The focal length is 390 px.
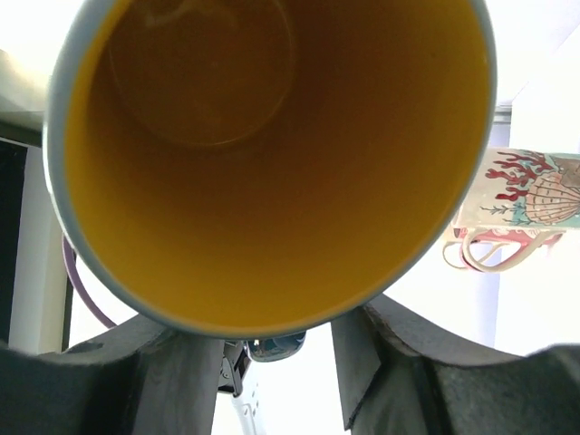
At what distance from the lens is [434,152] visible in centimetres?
9.5

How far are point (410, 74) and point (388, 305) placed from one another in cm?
5.8

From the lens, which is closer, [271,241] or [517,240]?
[271,241]

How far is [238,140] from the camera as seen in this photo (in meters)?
0.158

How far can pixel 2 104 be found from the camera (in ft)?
4.472

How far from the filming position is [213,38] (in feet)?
0.462

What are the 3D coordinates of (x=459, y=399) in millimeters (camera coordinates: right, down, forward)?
(21, 22, 48)

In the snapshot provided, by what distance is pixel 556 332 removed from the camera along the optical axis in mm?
476

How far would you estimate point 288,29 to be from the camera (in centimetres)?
14.3

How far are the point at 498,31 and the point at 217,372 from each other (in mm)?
573

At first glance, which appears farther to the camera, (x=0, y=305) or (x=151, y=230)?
(x=0, y=305)

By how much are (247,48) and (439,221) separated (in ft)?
0.321

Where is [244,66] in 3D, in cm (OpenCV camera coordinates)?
(-1.7, -5.7, 14.8)

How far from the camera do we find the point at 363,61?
116mm

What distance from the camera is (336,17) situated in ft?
0.395

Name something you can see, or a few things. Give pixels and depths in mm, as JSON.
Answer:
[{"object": "seashell-patterned mug", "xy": [544, 190], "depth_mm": 375}]

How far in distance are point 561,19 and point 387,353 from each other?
0.574 metres
